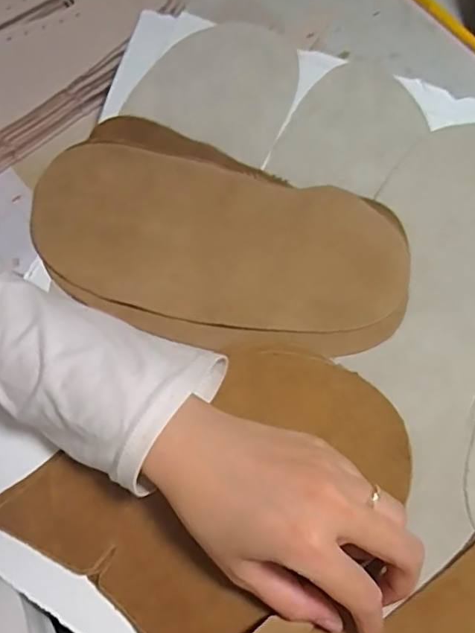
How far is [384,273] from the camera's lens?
0.334m

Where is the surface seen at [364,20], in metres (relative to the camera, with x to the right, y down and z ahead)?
(0.106, -0.245, 0.462)

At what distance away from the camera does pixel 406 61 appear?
17.58 inches

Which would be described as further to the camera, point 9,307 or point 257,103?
point 257,103

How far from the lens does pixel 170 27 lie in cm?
40.2

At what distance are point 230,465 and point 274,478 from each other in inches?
0.81

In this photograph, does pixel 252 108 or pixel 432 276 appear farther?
pixel 252 108

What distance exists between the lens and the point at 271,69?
0.381 metres

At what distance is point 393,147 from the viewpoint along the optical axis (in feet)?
1.211

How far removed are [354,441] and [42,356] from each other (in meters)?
0.172

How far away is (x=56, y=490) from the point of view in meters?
0.307

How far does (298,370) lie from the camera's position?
321 mm

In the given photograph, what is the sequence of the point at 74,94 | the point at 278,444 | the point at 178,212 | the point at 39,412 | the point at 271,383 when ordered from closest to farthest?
1. the point at 278,444
2. the point at 39,412
3. the point at 271,383
4. the point at 178,212
5. the point at 74,94

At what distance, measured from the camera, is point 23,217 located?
389 mm

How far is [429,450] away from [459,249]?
0.425 feet

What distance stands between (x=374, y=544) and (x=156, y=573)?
12.0 cm

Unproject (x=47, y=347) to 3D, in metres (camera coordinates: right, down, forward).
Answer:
(-0.096, 0.016, 0.275)

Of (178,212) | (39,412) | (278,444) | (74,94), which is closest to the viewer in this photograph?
(278,444)

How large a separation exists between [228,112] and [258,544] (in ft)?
0.921

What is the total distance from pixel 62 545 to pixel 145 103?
0.293 m

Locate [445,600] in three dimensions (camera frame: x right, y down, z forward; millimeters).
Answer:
(104, 142, 265)

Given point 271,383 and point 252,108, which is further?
point 252,108

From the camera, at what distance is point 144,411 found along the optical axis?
0.256 metres
